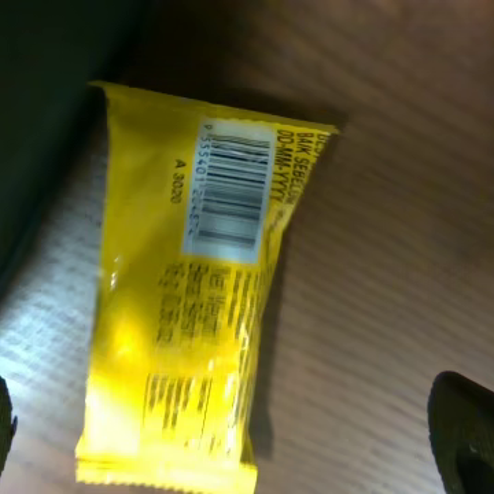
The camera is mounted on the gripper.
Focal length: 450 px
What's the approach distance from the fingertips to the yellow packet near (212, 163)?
About 2.7 centimeters
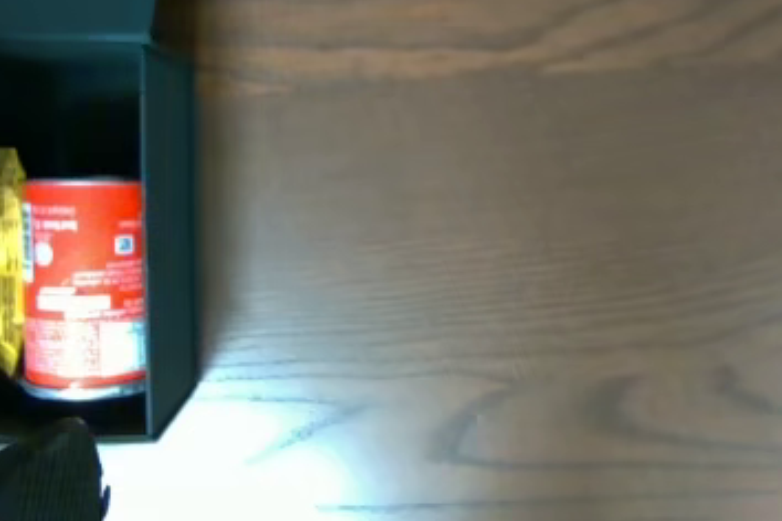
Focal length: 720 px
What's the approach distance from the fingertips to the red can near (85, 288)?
About 20.8 centimeters
